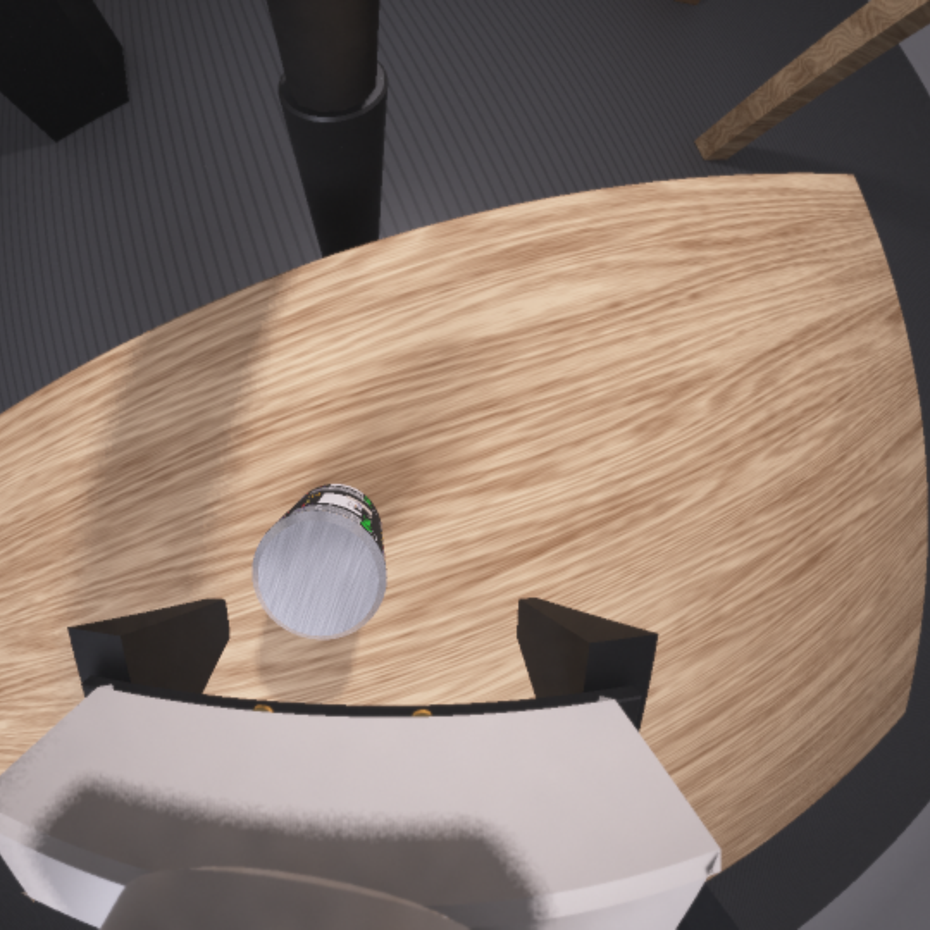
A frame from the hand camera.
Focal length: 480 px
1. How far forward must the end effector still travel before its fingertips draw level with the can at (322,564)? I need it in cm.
Close to 5.4 cm.
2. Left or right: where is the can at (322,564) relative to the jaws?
It's left for the can at (322,564).
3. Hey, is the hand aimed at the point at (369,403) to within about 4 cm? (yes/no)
no
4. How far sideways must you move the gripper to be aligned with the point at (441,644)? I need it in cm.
Best guess: 4.0 cm right.
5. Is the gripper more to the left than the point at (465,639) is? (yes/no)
yes
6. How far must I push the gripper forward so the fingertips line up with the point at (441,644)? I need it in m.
Looks like 0.180 m.
